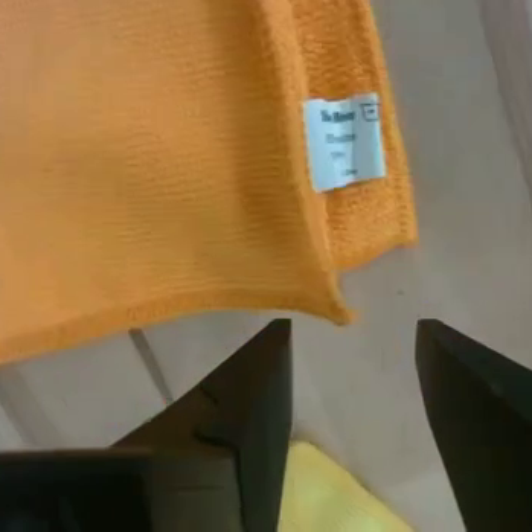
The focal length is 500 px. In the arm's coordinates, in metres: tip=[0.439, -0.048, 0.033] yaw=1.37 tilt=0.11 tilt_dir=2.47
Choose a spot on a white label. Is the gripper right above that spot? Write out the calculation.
White label: at (340, 141)
Going straight down, the gripper lands at: (350, 288)
Gap right in the picture ≈ -0.004 m
Gap up in the picture ≈ 0.042 m
Picture right, in the arm's axes = (cos(yaw), sin(yaw)) = (cos(1.37), sin(1.37)) = (0.199, 0.980)
Picture up, in the arm's axes = (-sin(yaw), cos(yaw)) = (-0.980, 0.199)
Move = gap right × picture right + gap up × picture up = -0.004 × (0.199, 0.980) + 0.042 × (-0.980, 0.199) = (-0.042, 0.004) m
Target = tip + move = (0.439, -0.048) + (-0.042, 0.004) = (0.397, -0.044) m
Length of the move = √((-0.042)² + 0.004²) = 0.042 m
Lined up (within 0.02 m)? 0.042 ≥ 0.02, so no
